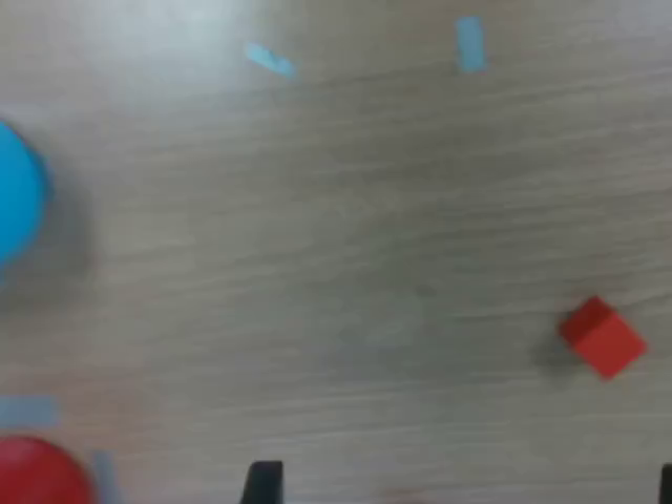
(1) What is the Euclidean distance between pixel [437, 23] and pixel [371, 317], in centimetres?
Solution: Approximately 14.5 cm.
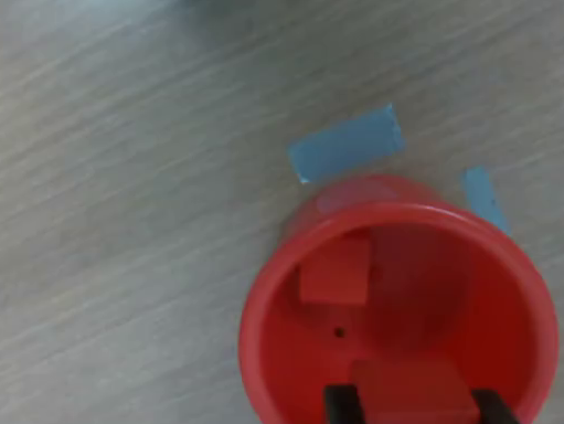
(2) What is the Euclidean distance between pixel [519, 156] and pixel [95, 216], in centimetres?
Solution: Approximately 16.9 cm.
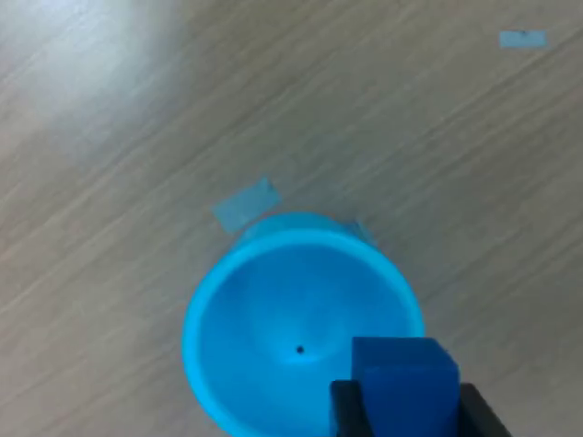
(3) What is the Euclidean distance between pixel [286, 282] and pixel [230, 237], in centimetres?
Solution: Approximately 3.8 cm.
